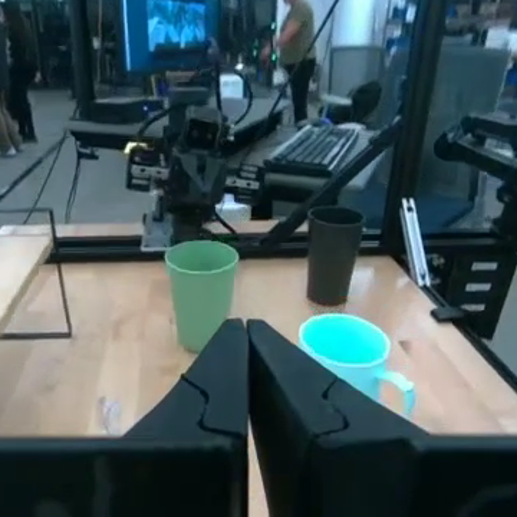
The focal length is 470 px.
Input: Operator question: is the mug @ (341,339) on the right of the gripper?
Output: Yes
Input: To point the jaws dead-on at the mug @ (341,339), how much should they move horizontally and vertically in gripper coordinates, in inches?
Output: Right by 5.3in and down by 7.4in
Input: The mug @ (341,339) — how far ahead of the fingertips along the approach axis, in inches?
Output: 13.3in
